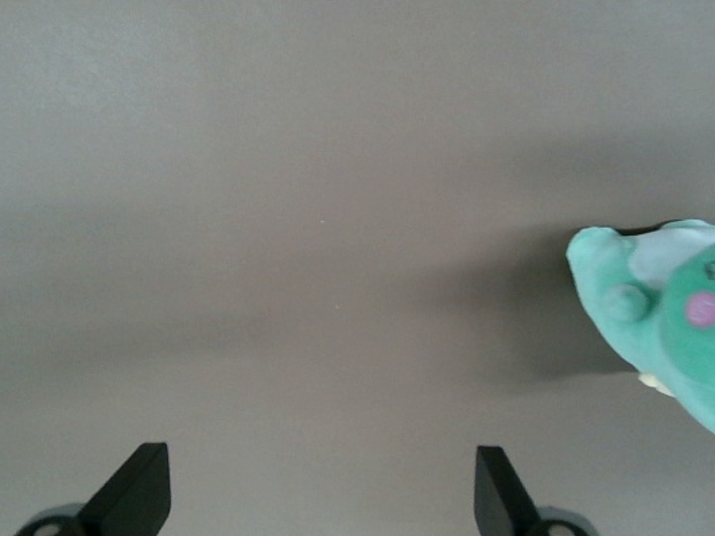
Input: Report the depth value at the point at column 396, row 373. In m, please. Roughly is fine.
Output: 0.43 m.
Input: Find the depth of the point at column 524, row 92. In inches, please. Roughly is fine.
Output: 14 in.
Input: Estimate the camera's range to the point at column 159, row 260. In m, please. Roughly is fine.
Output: 0.41 m.
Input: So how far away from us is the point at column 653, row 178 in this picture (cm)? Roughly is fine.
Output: 38 cm.
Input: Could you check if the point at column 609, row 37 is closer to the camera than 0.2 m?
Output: No.
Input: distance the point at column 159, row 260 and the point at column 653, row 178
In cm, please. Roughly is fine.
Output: 38 cm.
